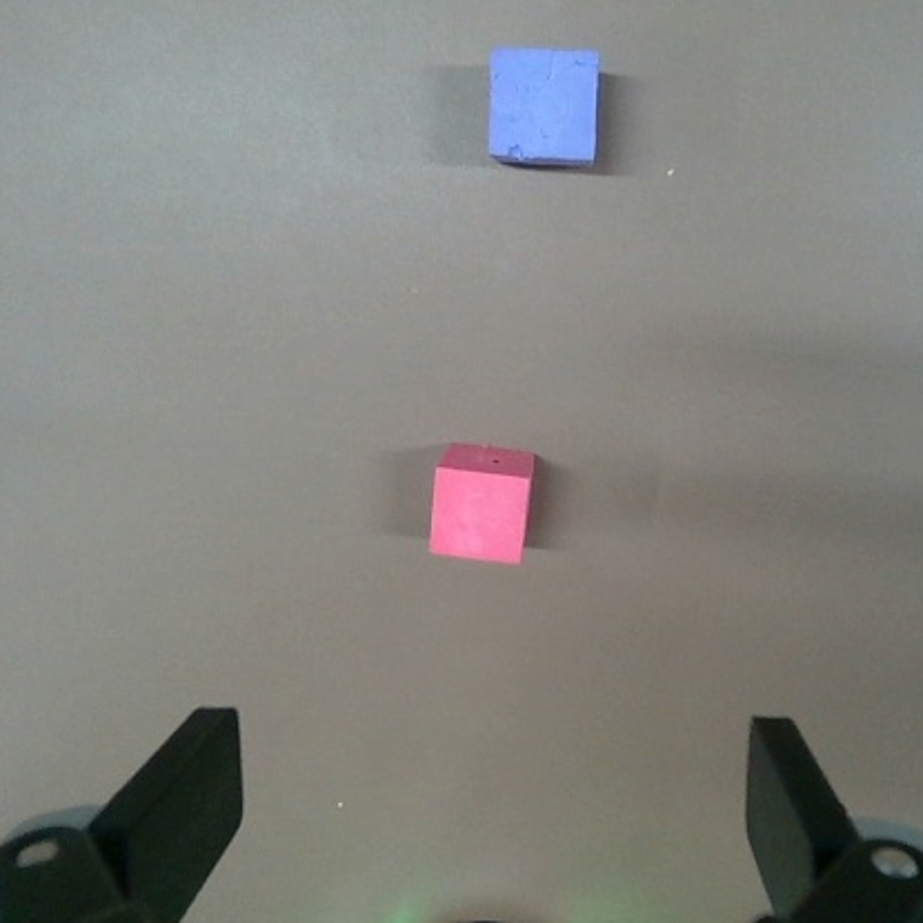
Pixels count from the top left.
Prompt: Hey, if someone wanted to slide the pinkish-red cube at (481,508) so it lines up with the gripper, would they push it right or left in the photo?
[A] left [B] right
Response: [B]

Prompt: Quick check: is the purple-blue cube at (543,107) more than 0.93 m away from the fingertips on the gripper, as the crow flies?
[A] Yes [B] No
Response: [B]

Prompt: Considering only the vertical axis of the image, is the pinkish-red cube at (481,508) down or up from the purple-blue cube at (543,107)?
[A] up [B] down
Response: [B]

